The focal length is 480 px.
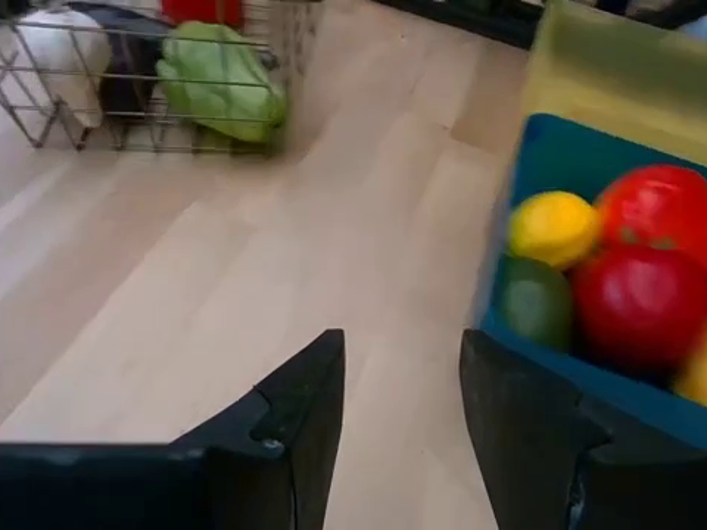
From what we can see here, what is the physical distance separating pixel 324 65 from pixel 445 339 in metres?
0.28

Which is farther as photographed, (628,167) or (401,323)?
(628,167)

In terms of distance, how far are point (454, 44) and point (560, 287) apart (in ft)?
1.09

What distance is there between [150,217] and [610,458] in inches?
11.35

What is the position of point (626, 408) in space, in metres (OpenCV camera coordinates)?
(0.117, 0.062, 0.201)

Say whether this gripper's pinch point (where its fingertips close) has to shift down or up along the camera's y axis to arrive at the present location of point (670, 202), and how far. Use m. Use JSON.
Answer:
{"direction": "up", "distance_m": 0.056}

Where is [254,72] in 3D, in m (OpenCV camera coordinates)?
(-0.064, -0.124, 0.310)

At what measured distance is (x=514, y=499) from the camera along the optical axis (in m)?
0.08

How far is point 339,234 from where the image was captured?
1.005ft

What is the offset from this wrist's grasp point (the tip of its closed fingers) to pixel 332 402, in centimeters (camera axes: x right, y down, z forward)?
(-1.5, 0.0, -3.9)

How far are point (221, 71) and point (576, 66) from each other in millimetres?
354

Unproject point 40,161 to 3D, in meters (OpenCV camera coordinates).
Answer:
(-0.202, -0.067, 0.310)

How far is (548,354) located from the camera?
0.663 feet

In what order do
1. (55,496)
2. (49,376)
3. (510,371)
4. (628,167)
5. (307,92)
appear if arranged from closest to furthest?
(55,496) → (510,371) → (49,376) → (628,167) → (307,92)

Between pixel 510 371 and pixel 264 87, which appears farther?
pixel 264 87

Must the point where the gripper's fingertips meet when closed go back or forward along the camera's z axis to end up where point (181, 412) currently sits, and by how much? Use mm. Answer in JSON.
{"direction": "forward", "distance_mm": 115}

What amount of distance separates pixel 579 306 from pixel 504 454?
0.633ft

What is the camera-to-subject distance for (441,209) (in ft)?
1.09

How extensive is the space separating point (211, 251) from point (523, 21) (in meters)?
0.42

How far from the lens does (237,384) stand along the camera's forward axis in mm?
237

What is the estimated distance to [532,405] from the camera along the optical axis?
76 mm

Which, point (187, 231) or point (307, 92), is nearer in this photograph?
point (187, 231)

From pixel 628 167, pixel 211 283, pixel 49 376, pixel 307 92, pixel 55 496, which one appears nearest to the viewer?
pixel 55 496

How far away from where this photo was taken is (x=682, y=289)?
230 millimetres

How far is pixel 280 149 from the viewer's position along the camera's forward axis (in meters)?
0.35

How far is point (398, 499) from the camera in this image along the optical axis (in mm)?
213

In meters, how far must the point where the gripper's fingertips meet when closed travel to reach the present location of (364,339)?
0.15
